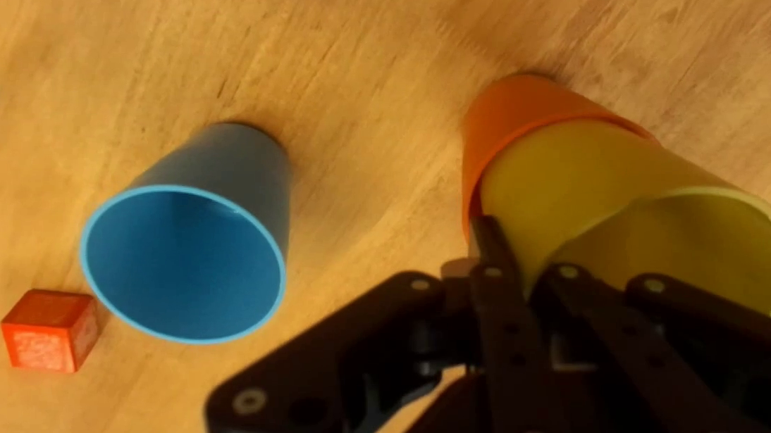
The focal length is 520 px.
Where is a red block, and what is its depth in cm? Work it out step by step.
Position in the image: (49, 333)
Opposite edges: (47, 371), (53, 291)
Size in pixels = √((53 - 47)² + (371 - 291)²) = 80 px
Physical size ≈ 4.6 cm
Distance from the camera = focal length × physical size / size in pixels = 520 × 4.6 / 80 = 29.9 cm
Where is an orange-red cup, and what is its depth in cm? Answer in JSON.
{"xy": [514, 108], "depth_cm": 20.7}
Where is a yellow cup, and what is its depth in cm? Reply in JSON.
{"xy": [577, 173], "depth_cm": 14.9}
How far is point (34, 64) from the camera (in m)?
0.241
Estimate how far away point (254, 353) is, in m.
0.341
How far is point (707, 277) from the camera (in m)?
0.170
